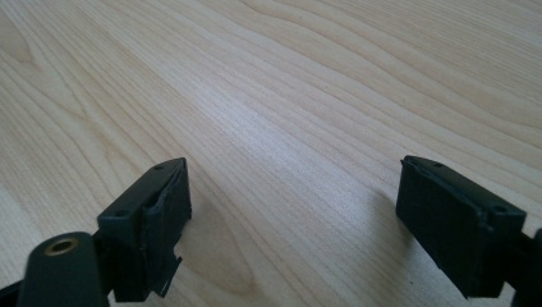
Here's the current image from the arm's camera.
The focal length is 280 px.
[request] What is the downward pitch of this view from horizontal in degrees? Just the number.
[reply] 62
